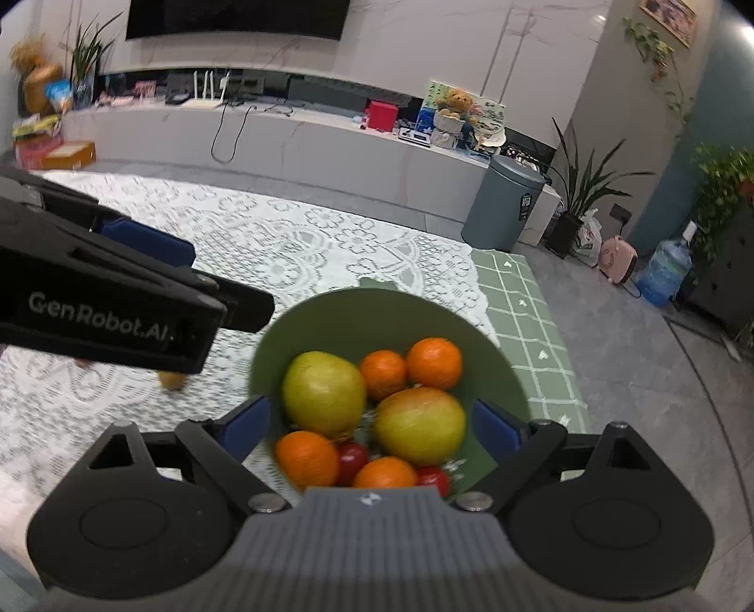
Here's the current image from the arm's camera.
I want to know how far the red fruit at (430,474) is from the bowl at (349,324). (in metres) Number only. 0.137
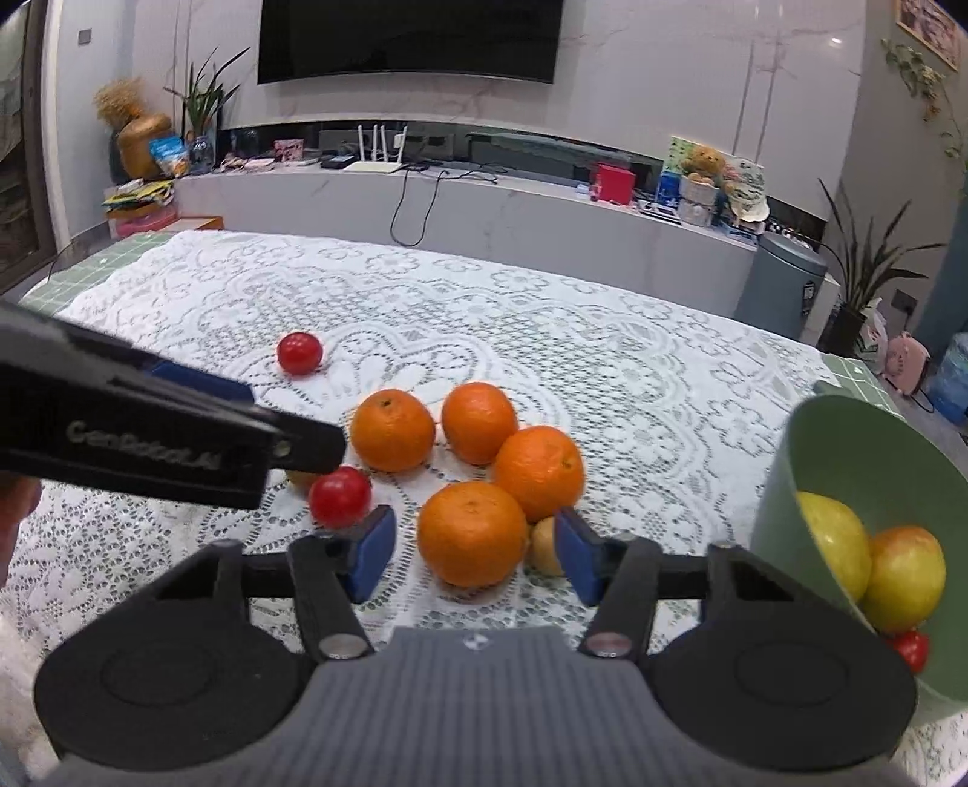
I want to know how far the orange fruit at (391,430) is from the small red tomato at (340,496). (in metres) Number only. 0.043
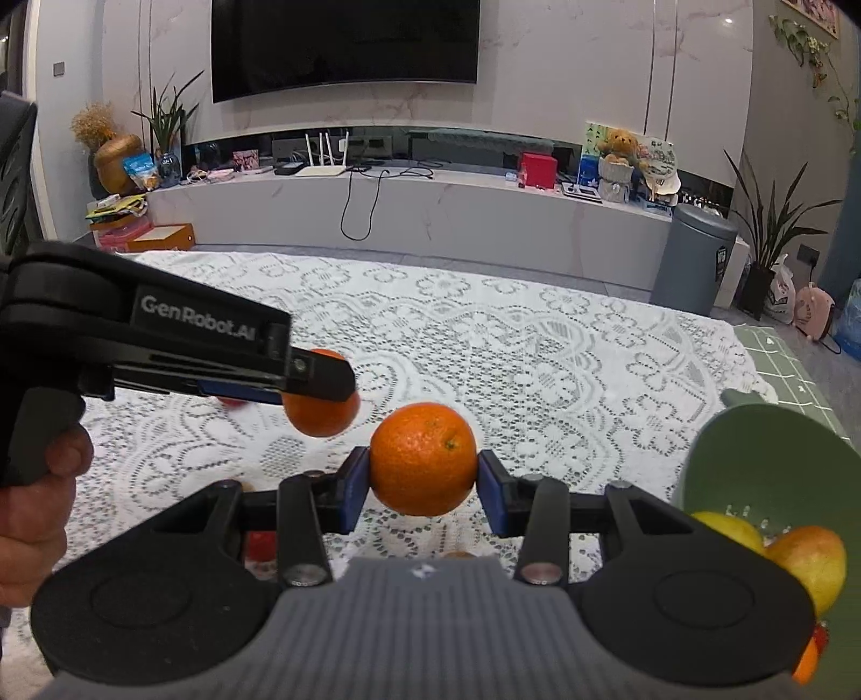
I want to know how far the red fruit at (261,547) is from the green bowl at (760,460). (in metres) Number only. 0.296
